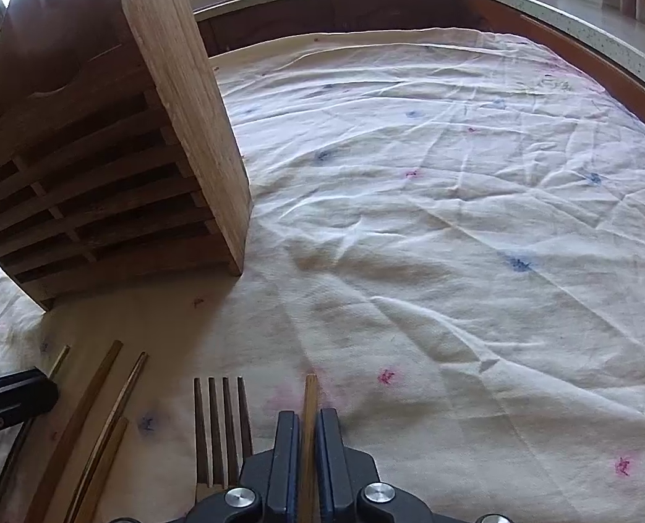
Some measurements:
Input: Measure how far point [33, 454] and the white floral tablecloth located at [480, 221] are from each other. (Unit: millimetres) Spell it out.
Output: Two hundred forty-six millimetres
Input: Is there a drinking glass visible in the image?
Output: No, there is not.
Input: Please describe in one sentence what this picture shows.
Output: A black gripper holds a slender wooden stick above a wrinkled white cloth with small pink and blue floral marks, with a fork, several other sticks and a slatted wooden holder nearby.
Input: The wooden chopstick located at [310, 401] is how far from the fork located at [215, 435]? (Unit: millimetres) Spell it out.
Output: Thirty-eight millimetres
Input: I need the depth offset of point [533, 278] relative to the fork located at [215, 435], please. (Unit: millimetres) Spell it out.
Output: Twenty-two millimetres
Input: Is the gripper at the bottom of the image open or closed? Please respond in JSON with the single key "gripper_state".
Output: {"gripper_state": "closed"}
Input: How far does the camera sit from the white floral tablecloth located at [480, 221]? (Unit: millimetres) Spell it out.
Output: One hundred seventy-four millimetres
